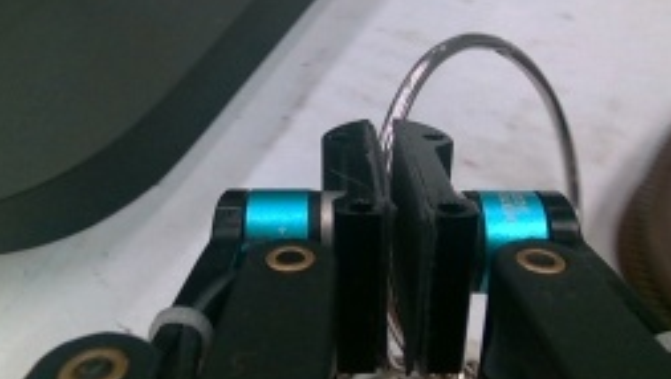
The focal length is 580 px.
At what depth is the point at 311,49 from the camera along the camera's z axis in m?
0.216

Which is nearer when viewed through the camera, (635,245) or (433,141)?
(433,141)

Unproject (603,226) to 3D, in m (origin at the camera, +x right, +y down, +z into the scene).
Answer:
(0.082, 0.011, 0.176)

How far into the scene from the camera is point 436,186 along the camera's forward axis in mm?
91

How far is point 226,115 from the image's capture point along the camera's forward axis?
0.203m

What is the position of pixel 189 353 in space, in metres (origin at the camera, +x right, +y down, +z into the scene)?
(-0.017, 0.019, 0.066)

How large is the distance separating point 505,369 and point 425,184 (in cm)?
3.0

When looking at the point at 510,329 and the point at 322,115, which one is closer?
the point at 510,329

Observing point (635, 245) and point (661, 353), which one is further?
point (635, 245)

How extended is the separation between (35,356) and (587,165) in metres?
0.178

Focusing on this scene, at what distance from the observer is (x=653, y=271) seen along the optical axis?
0.473 feet

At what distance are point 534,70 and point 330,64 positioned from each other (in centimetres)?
7.4

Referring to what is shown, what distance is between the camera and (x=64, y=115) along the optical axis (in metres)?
0.206

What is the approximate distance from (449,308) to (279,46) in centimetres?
15.3

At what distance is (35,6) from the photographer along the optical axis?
0.234 meters

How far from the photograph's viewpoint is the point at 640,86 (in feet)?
0.656

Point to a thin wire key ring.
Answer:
[510,67]

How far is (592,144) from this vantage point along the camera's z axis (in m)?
0.190
